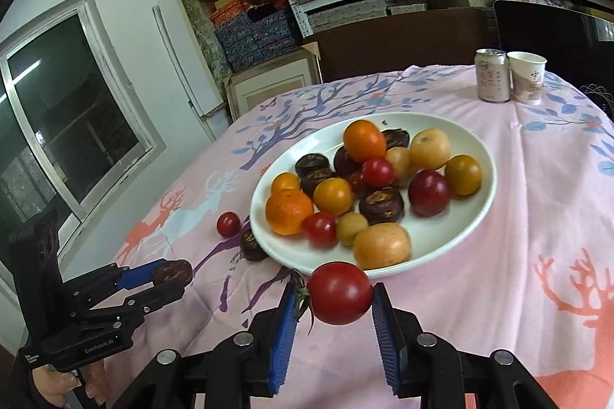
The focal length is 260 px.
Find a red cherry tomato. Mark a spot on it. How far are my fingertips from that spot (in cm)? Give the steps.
Where the fingertips would meet: at (338, 296), depth ≈ 12.9 cm
Red cherry tomato: at (340, 294), depth ≈ 10.9 cm
Ahead = object depth − fingertip depth = 10.9 − 12.9 = -2.0 cm
Right of the fingertips ≈ 0.0 cm
Down from the fingertips ≈ -0.7 cm
Straight-line distance = √(ahead² + right² + down²) = √((-2.0)² + 0.0² + (-0.7)²) = 2.1 cm
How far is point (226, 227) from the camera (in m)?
0.30
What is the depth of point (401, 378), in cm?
6.6
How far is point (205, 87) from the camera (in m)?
1.31
